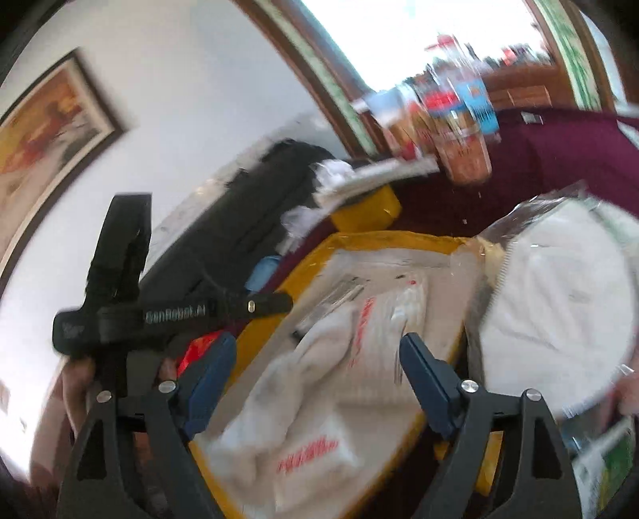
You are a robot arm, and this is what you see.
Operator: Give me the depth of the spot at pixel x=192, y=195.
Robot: Around 1.202 m
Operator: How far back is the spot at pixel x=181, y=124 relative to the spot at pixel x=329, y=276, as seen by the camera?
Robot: Around 0.782 m
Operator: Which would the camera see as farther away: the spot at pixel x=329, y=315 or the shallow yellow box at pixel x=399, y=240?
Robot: The shallow yellow box at pixel x=399, y=240
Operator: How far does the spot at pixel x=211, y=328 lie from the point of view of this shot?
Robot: Around 0.116 m
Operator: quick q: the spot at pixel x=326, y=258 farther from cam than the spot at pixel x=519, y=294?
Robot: Yep
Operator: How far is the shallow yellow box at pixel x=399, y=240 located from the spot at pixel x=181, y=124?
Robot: Around 1.452 m
